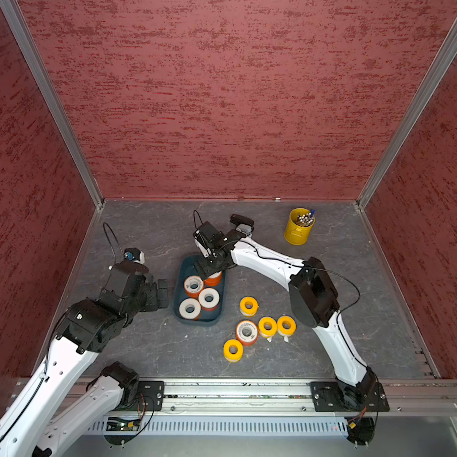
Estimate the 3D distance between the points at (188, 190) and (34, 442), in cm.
96.2
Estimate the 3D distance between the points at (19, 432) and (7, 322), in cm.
44.3
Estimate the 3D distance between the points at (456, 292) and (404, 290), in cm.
22.8
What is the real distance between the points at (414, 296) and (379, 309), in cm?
13.6
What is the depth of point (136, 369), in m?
0.803
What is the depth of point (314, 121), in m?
0.975
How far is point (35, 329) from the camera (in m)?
0.851
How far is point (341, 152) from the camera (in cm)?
107.5
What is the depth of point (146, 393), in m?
0.753
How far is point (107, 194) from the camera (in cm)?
124.9
